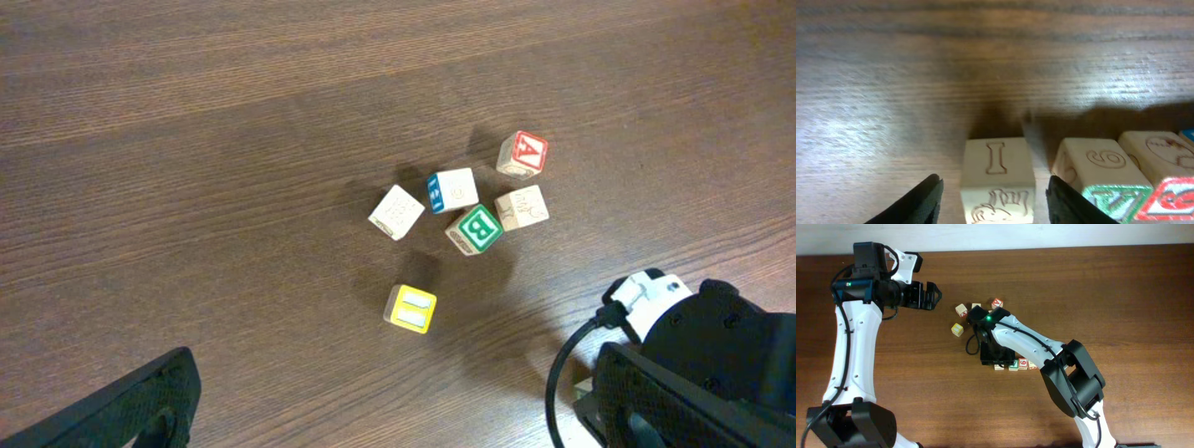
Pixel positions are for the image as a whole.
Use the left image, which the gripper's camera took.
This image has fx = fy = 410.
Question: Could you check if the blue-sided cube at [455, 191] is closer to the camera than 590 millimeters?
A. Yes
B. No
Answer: A

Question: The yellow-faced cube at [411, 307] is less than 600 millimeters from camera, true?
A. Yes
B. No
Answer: A

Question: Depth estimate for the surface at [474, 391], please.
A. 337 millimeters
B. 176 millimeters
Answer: A

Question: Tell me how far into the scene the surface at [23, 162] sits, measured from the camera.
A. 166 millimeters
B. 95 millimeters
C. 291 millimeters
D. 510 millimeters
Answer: C

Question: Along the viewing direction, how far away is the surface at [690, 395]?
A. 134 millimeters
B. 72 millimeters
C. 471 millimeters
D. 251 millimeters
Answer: B

